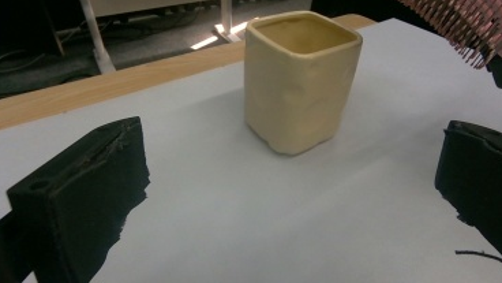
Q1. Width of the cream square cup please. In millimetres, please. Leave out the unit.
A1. 97

